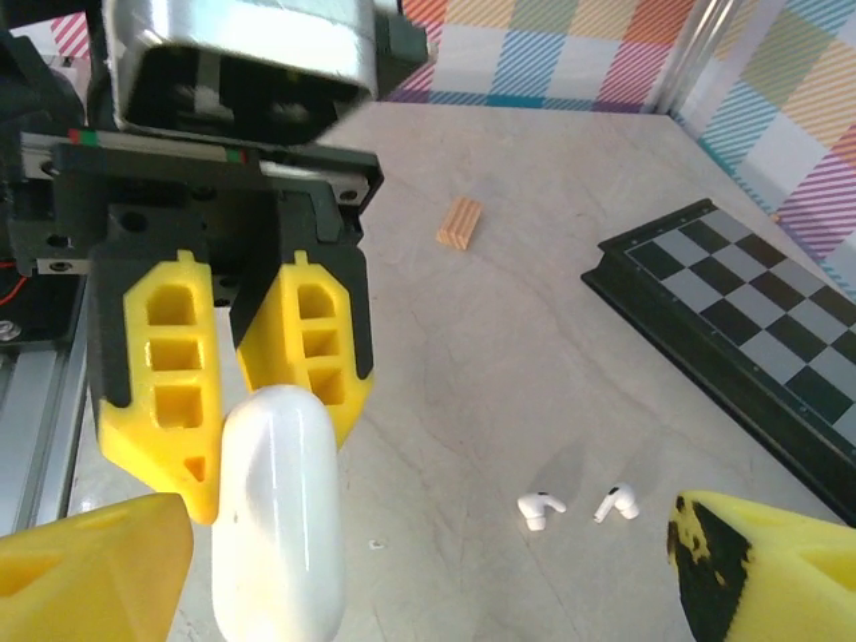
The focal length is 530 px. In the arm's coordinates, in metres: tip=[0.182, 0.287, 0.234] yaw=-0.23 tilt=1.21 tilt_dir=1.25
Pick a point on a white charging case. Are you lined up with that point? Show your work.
White charging case: pixel (277, 535)
Spot straight below the gripper: below the picture
Offset right in the picture: about -0.027 m
Offset up in the picture: about 0.003 m
Picture right, in the arm's axes = (cos(yaw), sin(yaw)) = (cos(-0.23), sin(-0.23)) = (0.974, -0.228)
Picture up, in the arm's axes = (-sin(yaw), cos(yaw)) = (0.228, 0.974)
Move = offset right * picture right + offset up * picture up = -0.027 * (0.974, -0.228) + 0.003 * (0.228, 0.974) = (-0.026, 0.009) m
Goal = tip + move = (0.182, 0.287) + (-0.026, 0.009) = (0.156, 0.296) m
Length of the move = sqrt((-0.026)^2 + 0.009^2) = 0.028 m
Lined up (within 0.02 m)? 0.028 >= 0.02, so no
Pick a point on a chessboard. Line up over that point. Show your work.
Chessboard: pixel (749, 308)
Spot straight below the gripper: below the picture
Offset right in the picture: about 0.317 m
Offset up in the picture: about 0.269 m
Picture right, in the arm's axes = (cos(yaw), sin(yaw)) = (cos(-0.23), sin(-0.23)) = (0.974, -0.228)
Picture up, in the arm's axes = (-sin(yaw), cos(yaw)) = (0.228, 0.974)
Move = offset right * picture right + offset up * picture up = 0.317 * (0.974, -0.228) + 0.269 * (0.228, 0.974) = (0.370, 0.190) m
Goal = tip + move = (0.182, 0.287) + (0.370, 0.190) = (0.552, 0.477) m
Length of the move = sqrt(0.370^2 + 0.190^2) = 0.416 m
Lined up already (within 0.02 m)? 0.416 >= 0.02, so no
